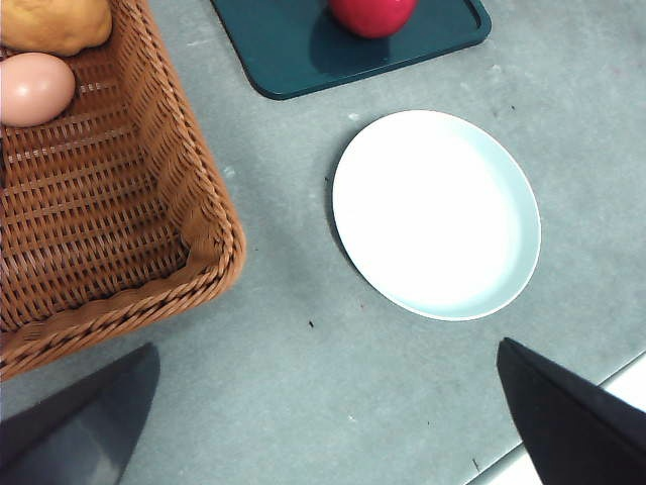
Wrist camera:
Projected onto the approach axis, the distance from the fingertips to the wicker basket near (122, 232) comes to 204 millimeters.
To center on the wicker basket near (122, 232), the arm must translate left.
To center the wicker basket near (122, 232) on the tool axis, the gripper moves 149 millimeters left and 37 millimeters down.
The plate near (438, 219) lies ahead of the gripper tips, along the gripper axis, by 271 millimeters.
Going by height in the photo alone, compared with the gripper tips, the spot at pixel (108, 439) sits lower.
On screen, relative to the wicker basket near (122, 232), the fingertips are lower.
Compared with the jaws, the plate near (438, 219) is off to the right.
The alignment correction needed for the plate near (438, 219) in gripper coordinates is 92 millimeters right and 48 millimeters down.
